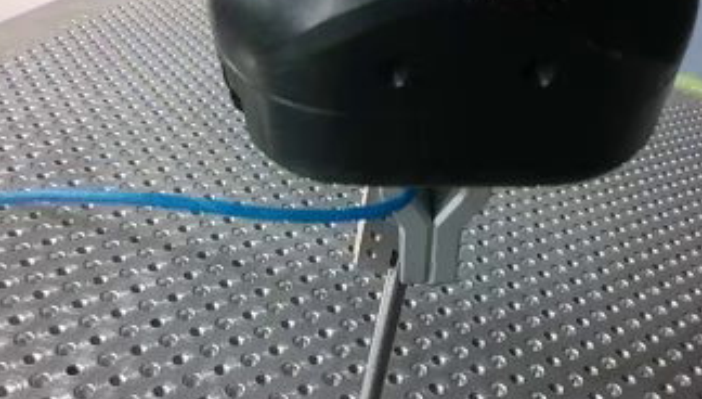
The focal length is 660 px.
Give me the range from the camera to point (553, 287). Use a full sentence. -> Point (553, 287) is at a depth of 40 centimeters.
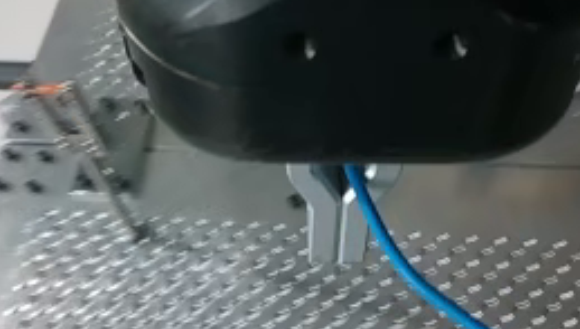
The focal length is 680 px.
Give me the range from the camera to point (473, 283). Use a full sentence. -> Point (473, 283) is at a depth of 47 centimeters.
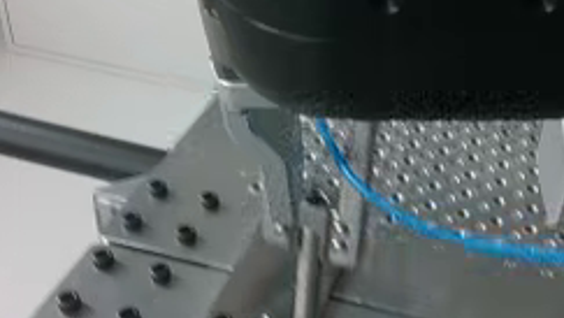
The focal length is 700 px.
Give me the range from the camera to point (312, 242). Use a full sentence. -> Point (312, 242) is at a depth of 22 centimeters.
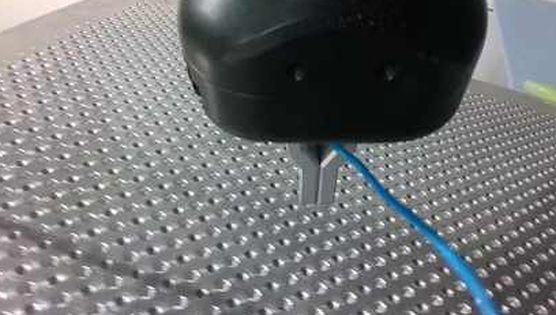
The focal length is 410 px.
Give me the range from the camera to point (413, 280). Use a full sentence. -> Point (413, 280) is at a depth of 29 centimeters.
